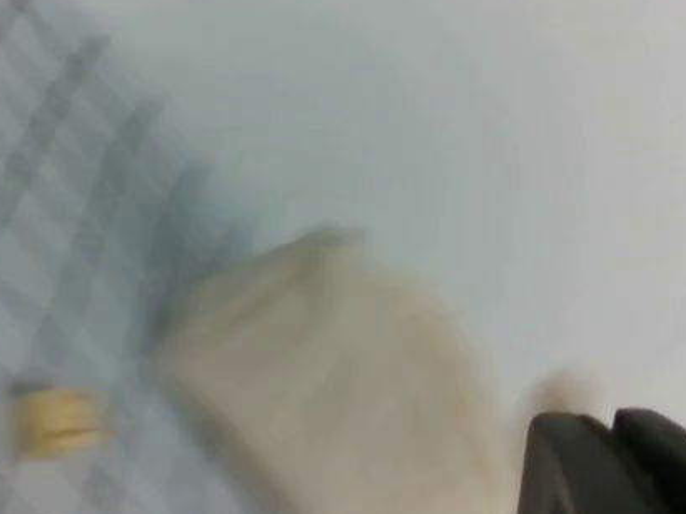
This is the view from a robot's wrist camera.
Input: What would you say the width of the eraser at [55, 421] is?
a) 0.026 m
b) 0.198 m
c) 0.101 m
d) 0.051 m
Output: a
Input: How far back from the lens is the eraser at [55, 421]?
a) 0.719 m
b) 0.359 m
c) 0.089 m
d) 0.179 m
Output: b
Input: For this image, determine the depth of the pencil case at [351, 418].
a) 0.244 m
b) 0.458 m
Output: b
